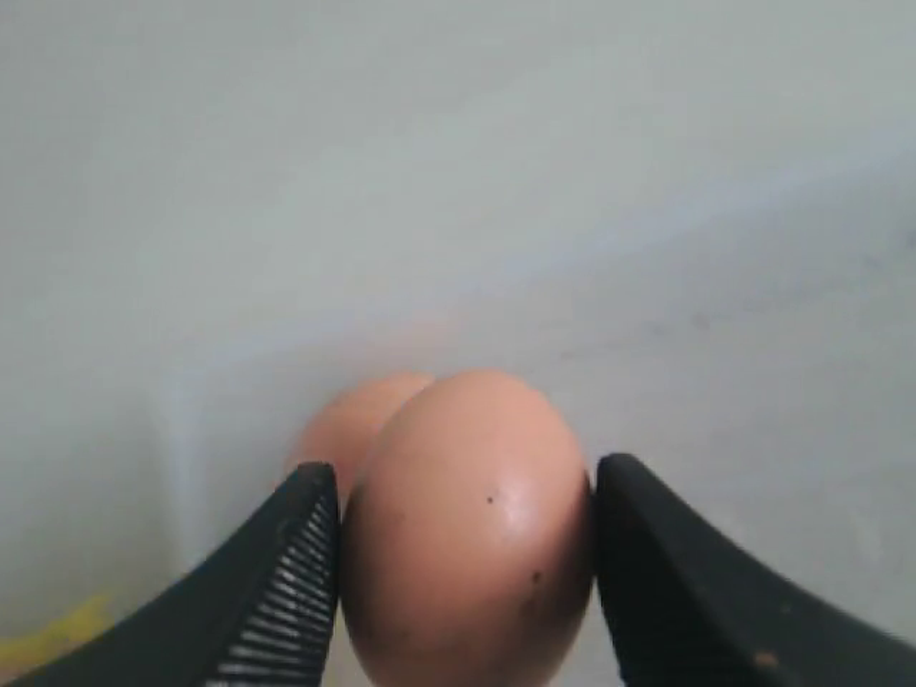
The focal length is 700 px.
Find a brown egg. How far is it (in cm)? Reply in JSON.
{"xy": [465, 580], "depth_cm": 9.8}
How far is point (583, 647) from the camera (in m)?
0.18
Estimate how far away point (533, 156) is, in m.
0.21
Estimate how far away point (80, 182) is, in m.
0.29
